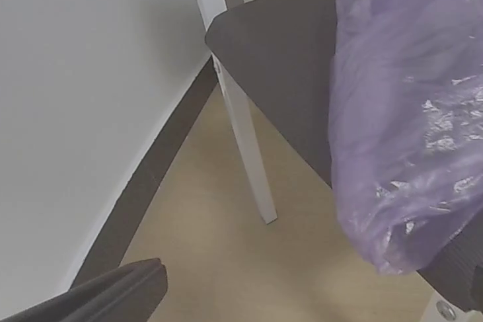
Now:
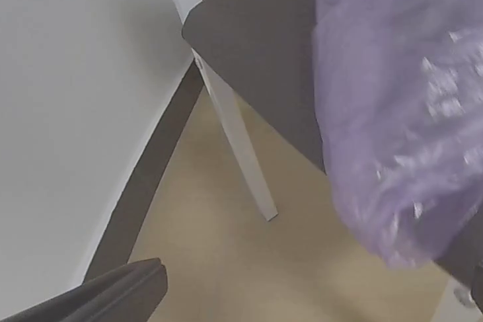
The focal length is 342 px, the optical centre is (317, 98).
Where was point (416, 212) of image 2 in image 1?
[407, 229]
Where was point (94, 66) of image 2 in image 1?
[113, 57]
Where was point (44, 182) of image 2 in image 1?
[54, 165]
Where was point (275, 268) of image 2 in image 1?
[270, 271]
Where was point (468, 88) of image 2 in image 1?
[461, 128]
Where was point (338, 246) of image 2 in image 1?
[333, 256]
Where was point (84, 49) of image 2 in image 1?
[105, 40]
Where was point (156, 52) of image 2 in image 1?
[172, 48]
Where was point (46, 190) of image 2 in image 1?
[56, 172]
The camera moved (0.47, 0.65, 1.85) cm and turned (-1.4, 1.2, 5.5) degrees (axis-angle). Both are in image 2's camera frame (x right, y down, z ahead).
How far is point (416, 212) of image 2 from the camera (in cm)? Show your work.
Match in image 1: (407, 229)
Lens distortion: too large to triangulate
Estimated depth ≈ 10.0 cm
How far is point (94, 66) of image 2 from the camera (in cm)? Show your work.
Match in image 1: (113, 57)
Lens distortion: too large to triangulate
Estimated depth ≈ 57.6 cm
